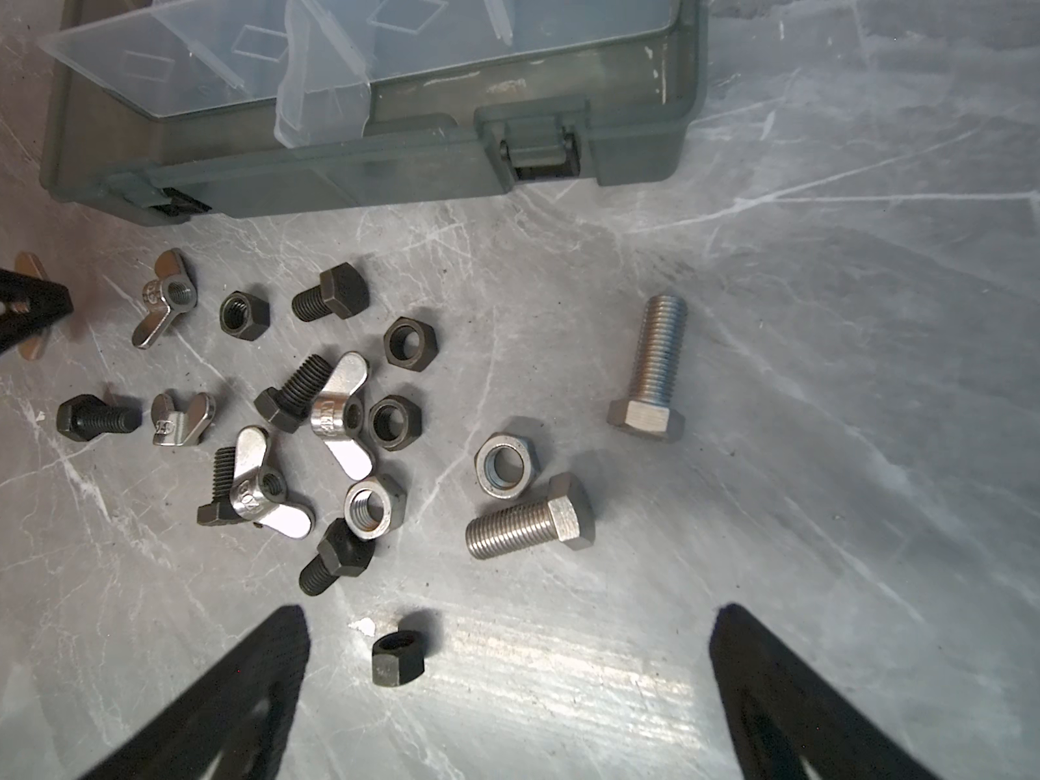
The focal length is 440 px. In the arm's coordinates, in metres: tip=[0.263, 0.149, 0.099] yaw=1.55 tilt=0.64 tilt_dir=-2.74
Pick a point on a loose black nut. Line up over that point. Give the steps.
Loose black nut: at (398, 649)
Spot straight below the gripper: (559, 545)
Gap right in the image: about -0.067 m
Gap up in the image: about -0.042 m
Image right, in the arm's axes = (cos(yaw), sin(yaw)) = (cos(1.55), sin(1.55)) = (0.021, 1.000)
Image up, in the arm's axes = (-sin(yaw), cos(yaw)) = (-1.000, 0.021)
Move = gap right * image right + gap up * image up = -0.067 * (0.021, 1.000) + (-0.042) * (-1.000, 0.021) = (0.041, -0.068) m
Goal = tip + move = (0.263, 0.149) + (0.041, -0.068) = (0.304, 0.081) m
Distance to move = sqrt(0.041^2 + (-0.068)^2) = 0.079 m
Lined up before moving (within 0.02 m)? 0.079 >= 0.02, so no
